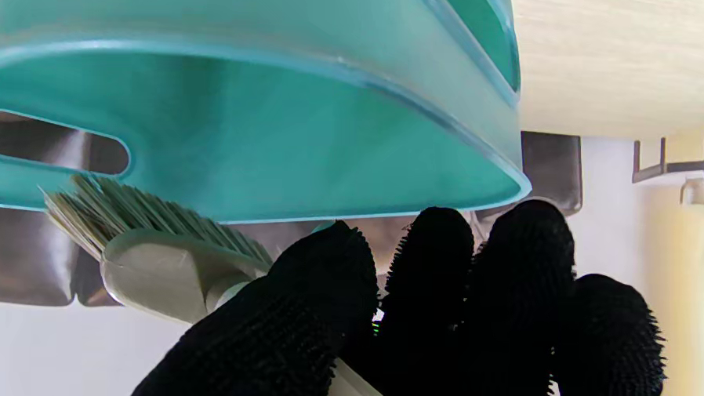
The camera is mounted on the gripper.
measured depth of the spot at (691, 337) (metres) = 0.50
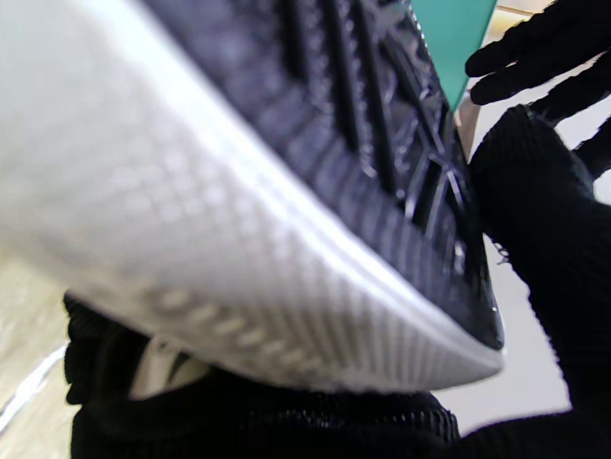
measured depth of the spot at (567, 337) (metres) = 0.06
